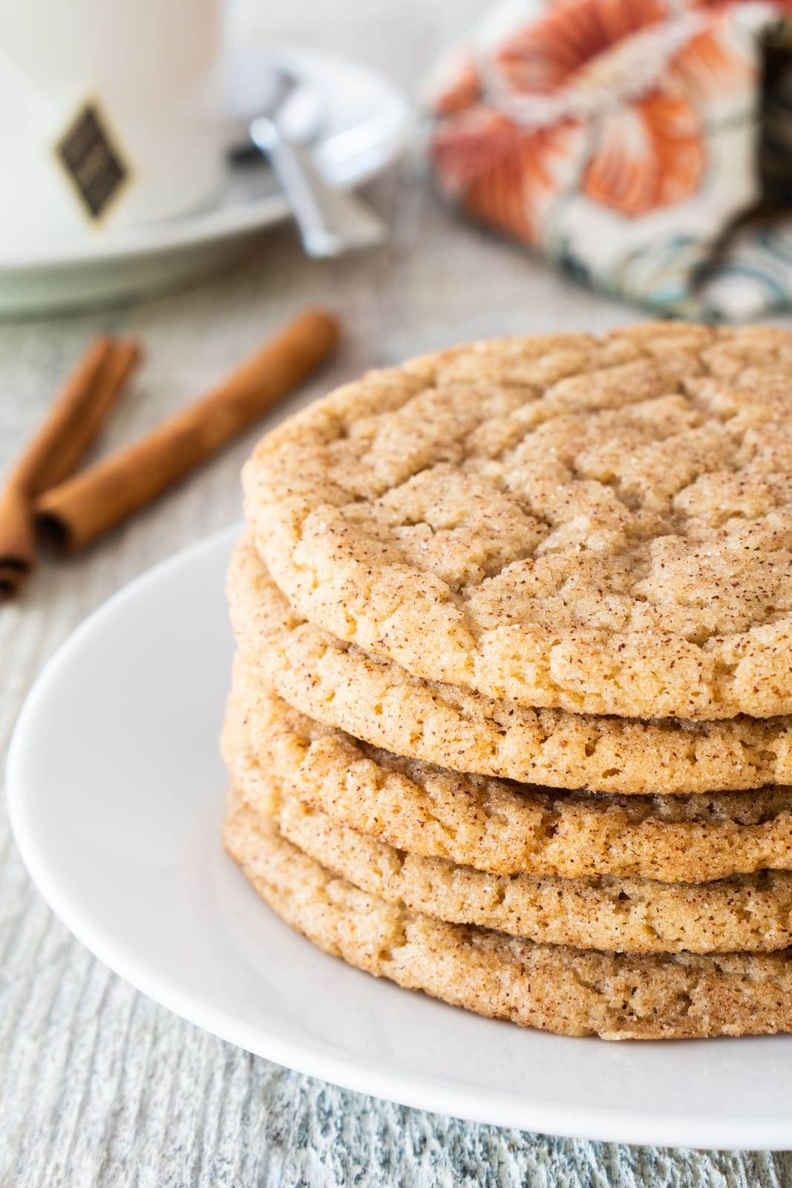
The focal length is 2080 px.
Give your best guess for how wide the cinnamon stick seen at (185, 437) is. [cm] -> 1.1 cm.
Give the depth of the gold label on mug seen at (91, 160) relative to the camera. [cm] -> 45.0 cm.
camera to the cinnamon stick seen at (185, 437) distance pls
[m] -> 0.426 m.
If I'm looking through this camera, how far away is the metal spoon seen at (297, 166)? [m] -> 0.484 m.
